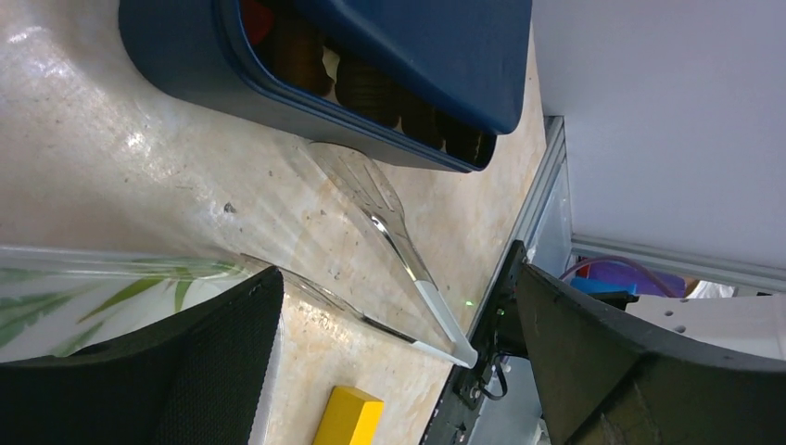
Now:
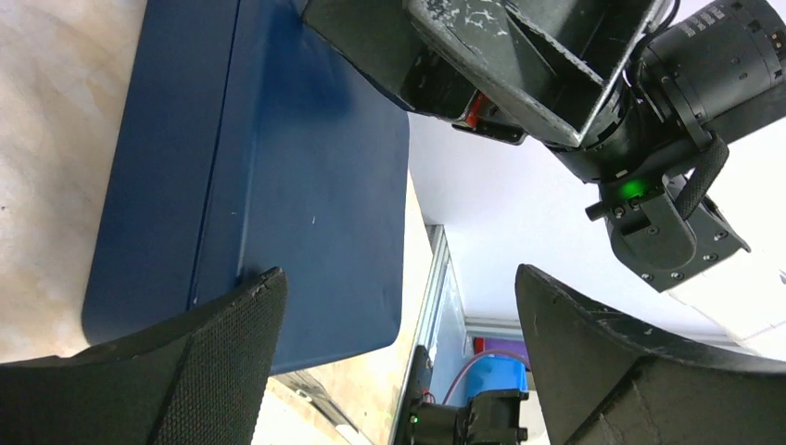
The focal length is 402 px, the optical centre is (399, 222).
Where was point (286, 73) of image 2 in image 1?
out of view
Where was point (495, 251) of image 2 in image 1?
[624, 154]
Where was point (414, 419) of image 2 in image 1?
[501, 312]
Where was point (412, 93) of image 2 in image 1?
out of view
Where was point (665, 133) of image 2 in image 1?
out of view
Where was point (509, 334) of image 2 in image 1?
[622, 258]
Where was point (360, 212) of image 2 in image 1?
out of view
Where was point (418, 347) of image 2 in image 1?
[516, 241]
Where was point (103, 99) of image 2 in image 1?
out of view
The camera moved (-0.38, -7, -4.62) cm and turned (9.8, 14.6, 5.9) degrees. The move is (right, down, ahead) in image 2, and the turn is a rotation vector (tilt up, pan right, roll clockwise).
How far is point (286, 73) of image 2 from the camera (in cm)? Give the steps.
Match in image 1: out of view, so can't triangulate
Estimated depth ≈ 16.6 cm
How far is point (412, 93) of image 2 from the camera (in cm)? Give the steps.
Match in image 1: out of view, so can't triangulate
Estimated depth ≈ 22.3 cm
